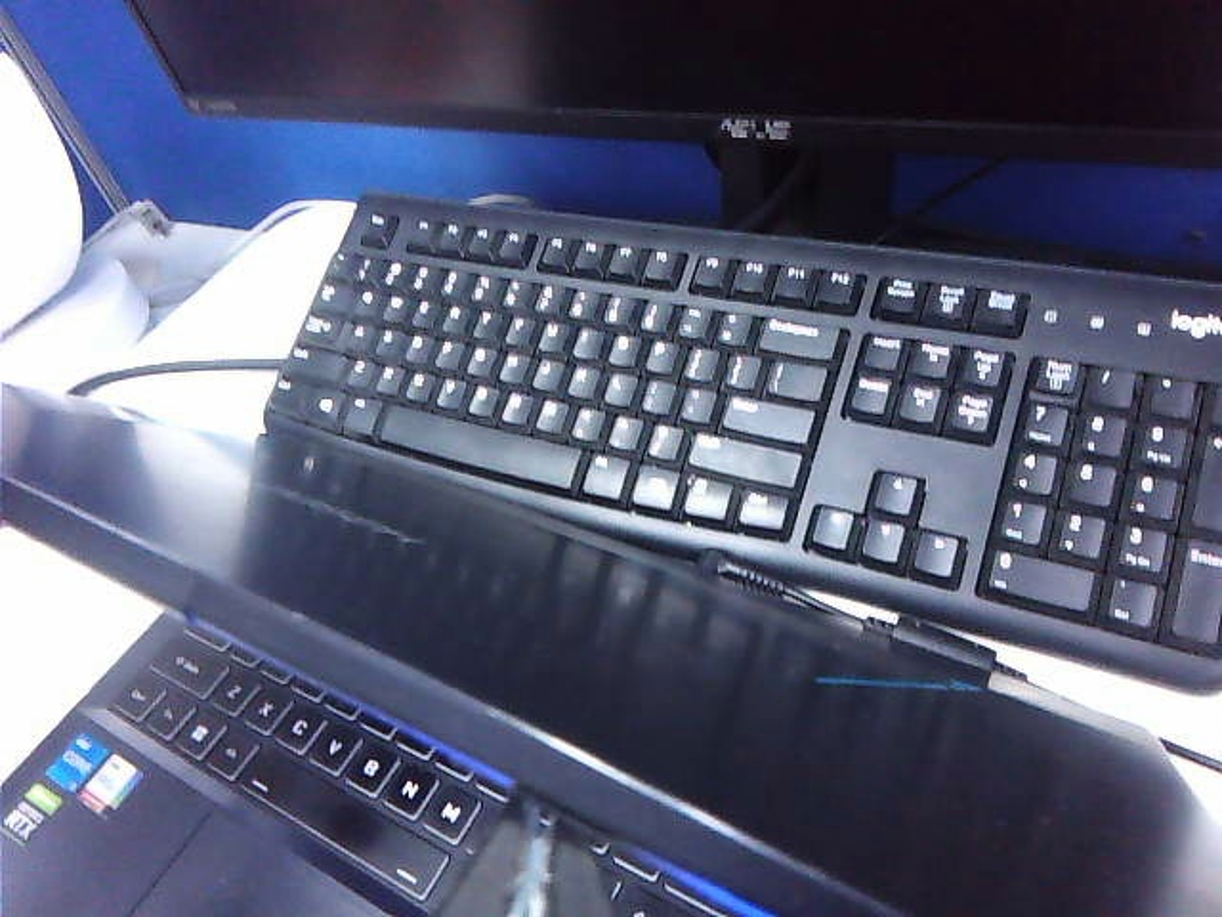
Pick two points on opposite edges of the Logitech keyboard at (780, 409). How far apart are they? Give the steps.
True span ≈ 14.3 cm
Edge pixels: (741, 559), (824, 243)
Apparent span = √((824 - 741)² + (559 - 243)²) = 327 px
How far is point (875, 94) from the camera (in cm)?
29.4
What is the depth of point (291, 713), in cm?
32.8
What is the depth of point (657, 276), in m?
0.400
